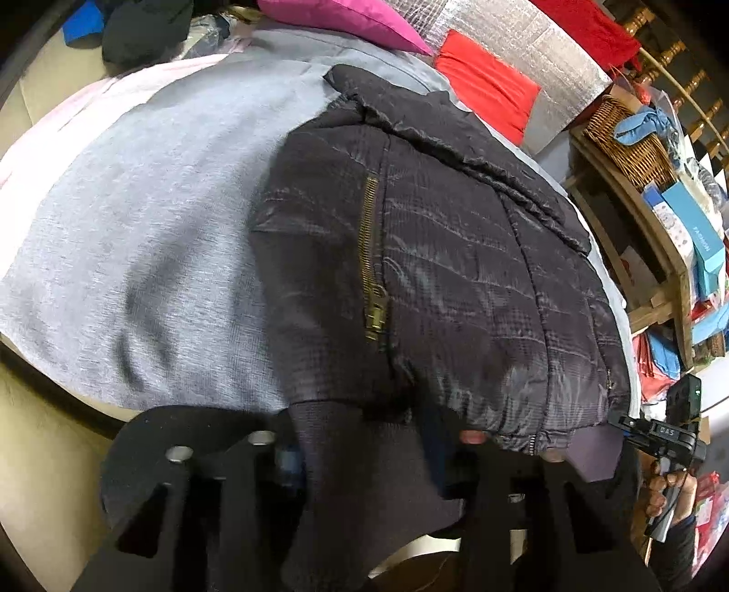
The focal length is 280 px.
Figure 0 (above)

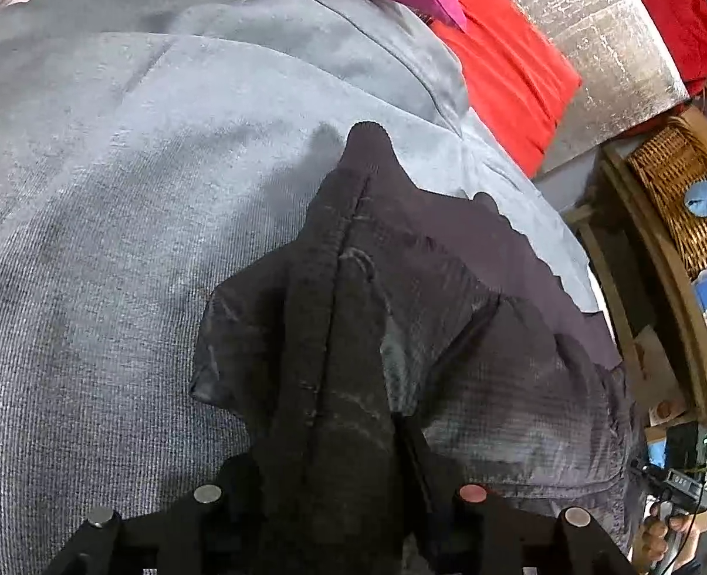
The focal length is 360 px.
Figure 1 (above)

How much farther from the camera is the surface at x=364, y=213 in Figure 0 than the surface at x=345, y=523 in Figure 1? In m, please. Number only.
0.100
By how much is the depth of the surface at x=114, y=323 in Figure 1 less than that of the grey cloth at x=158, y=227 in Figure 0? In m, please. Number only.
0.024
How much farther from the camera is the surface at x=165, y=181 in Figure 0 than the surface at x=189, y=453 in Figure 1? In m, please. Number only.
0.040
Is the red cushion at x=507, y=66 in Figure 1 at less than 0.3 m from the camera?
no
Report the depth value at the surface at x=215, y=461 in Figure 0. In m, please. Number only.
0.068
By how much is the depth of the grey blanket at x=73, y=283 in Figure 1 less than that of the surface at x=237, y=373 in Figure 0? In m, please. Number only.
0.029
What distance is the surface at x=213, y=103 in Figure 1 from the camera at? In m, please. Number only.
0.192
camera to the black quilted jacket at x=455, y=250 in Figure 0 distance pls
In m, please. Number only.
0.195
